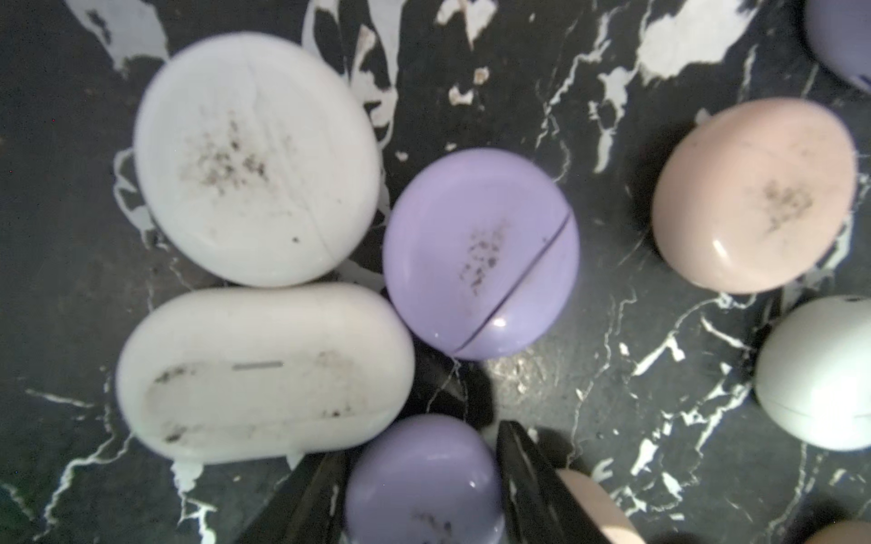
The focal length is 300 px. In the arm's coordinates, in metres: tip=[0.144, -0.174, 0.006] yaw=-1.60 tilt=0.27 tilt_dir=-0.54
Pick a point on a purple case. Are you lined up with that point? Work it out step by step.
Purple case: pixel (423, 490)
Where the gripper would land: (426, 438)
Offset right in the image ≈ -0.004 m
Offset up in the image ≈ 0.004 m
Image right, in the arm's axes = (cos(yaw), sin(yaw)) = (cos(-1.60), sin(-1.60)) = (-0.029, -1.000)
Image up, in the arm's axes = (-sin(yaw), cos(yaw)) = (1.000, -0.029)
Move = offset right × image right + offset up × image up = -0.004 × (-0.029, -1.000) + 0.004 × (1.000, -0.029) = (0.004, 0.004) m
New position = tip + move = (0.144, -0.174) + (0.004, 0.004) = (0.148, -0.170) m
Length of the move = √(0.004² + 0.004²) = 0.006 m
Lined up (within 0.02 m)? 0.006 < 0.02, so yes
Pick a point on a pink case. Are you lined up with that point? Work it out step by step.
Pink case: pixel (754, 198)
Where the gripper would land: (426, 438)
Offset right in the image ≈ 0.075 m
Offset up in the image ≈ 0.068 m
Image right, in the arm's axes = (cos(yaw), sin(yaw)) = (cos(-1.60), sin(-1.60)) = (-0.029, -1.000)
Image up, in the arm's axes = (-sin(yaw), cos(yaw)) = (1.000, -0.029)
Move = offset right × image right + offset up × image up = 0.075 × (-0.029, -1.000) + 0.068 × (1.000, -0.029) = (0.066, -0.077) m
New position = tip + move = (0.144, -0.174) + (0.066, -0.077) = (0.210, -0.251) m
Length of the move = √(0.066² + (-0.077)²) = 0.101 m
Lined up (within 0.02 m)? 0.101 ≥ 0.02, so no
